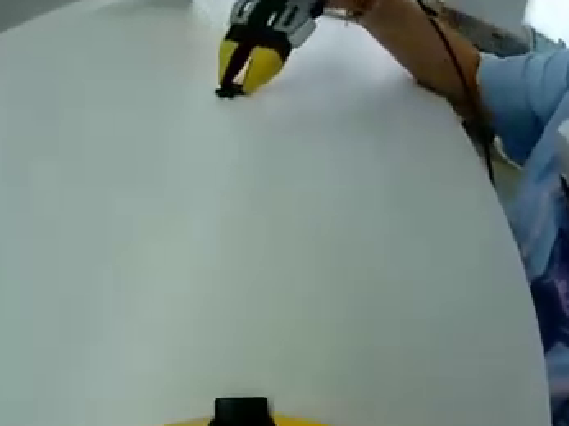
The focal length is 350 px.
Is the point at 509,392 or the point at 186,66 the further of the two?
the point at 186,66

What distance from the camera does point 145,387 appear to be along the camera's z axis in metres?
0.12

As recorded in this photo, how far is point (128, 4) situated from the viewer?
29.34 inches

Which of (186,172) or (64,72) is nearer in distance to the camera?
(186,172)

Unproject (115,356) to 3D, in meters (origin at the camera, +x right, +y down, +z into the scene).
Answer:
(-0.070, 0.059, 0.124)

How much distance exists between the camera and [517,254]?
20.6 cm

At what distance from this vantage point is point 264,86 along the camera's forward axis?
33.1 centimetres

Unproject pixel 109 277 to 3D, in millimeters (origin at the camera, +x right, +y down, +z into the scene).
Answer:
(-85, 30, 152)

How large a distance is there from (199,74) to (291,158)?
177mm

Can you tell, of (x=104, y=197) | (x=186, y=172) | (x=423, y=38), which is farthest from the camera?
(x=423, y=38)

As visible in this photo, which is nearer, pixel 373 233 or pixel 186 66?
pixel 373 233

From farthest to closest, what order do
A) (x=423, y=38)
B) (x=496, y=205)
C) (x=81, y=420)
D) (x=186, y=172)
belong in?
(x=423, y=38) > (x=496, y=205) > (x=186, y=172) > (x=81, y=420)

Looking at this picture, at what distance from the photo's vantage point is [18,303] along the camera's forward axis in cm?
13.2

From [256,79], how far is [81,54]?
304mm

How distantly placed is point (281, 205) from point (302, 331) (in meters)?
0.08

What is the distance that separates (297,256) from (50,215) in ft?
0.49

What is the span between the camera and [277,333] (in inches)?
5.69

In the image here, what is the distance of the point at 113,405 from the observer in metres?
0.11

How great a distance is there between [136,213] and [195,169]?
52 mm

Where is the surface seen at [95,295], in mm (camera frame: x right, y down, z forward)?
(-89, 38, 144)

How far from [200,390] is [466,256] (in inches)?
6.73

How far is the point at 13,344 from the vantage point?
0.12 meters

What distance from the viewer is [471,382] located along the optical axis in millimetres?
136
